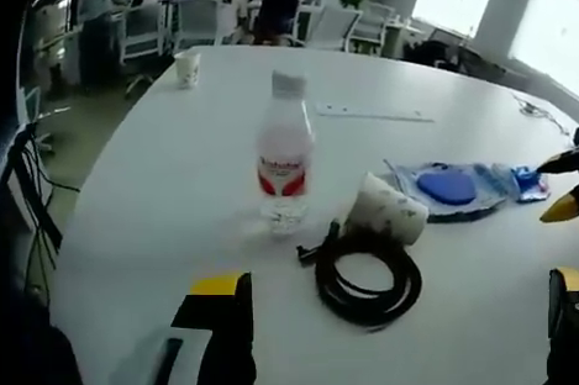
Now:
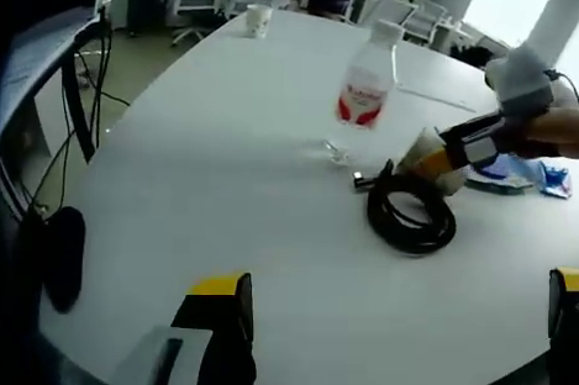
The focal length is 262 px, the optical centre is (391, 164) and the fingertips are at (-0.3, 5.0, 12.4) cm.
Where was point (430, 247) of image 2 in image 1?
[395, 312]
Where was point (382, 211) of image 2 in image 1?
[336, 285]
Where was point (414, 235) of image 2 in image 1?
[374, 304]
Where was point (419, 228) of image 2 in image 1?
[378, 297]
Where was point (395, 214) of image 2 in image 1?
[349, 287]
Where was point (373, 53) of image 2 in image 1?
[282, 111]
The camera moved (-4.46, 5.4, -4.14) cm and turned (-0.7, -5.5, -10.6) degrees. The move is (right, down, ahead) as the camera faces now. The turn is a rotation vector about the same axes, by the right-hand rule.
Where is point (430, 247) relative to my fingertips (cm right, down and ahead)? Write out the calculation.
Same point in image 1: (395, 312)
Lens distortion: too large to triangulate
Depth by eye ≈ 26.7 cm
Right of the camera ≈ 4.1 cm
Down from the camera ≈ 8.8 cm
Offset = (right, down, depth) − fingertips = (4.1, 8.8, 26.7) − (-0.3, 5.0, 12.4) = (4.4, 3.8, 14.3) cm
Between the fingers? no
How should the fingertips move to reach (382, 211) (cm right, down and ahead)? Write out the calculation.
Same point in image 1: (336, 285)
Lens distortion: too large to triangulate
Depth by eye ≈ 27.5 cm
Right of the camera = (x − centre x) × depth ÷ focal length = (382 − 391) × 27.5 ÷ 262 = -0.9 cm
Down from the camera = (y − centre y) × depth ÷ focal length = (211 − 164) × 27.5 ÷ 262 = 4.9 cm
Offset = (right, down, depth) − fingertips = (-0.9, 4.9, 27.5) − (-0.3, 5.0, 12.4) = (-0.6, -0.1, 15.1) cm
Between the fingers? no
